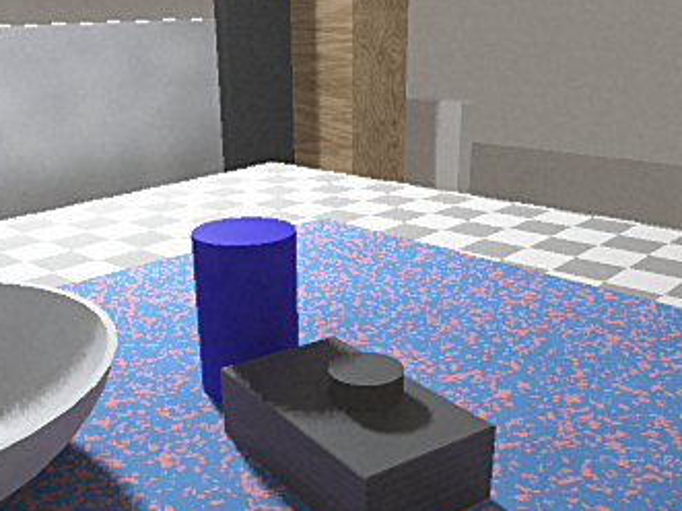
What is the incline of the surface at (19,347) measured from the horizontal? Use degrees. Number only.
47
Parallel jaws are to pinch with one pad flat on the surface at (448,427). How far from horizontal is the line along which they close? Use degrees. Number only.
90
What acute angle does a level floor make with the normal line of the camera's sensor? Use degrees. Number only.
18
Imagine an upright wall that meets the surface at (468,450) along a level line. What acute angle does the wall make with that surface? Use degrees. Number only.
1
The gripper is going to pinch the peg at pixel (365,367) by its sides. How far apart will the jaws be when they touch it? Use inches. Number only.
1
